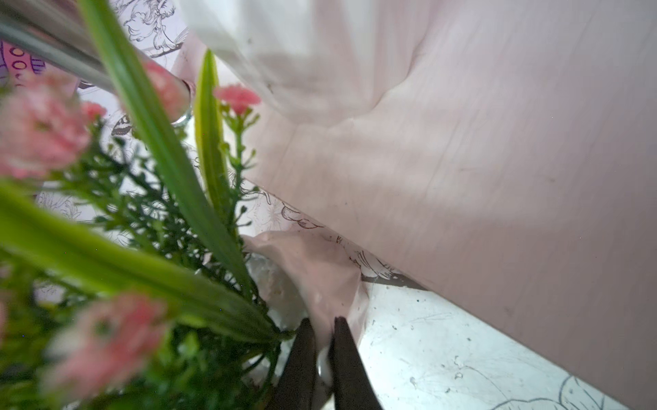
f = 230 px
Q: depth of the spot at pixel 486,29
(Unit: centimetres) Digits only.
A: 9.7
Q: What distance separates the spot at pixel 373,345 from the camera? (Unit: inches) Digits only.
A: 6.1
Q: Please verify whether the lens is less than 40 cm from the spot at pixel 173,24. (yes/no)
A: Yes.
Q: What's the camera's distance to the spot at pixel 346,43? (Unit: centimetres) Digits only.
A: 7.2
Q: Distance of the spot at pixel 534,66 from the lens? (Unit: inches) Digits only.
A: 3.5
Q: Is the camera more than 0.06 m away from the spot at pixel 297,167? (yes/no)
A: Yes.
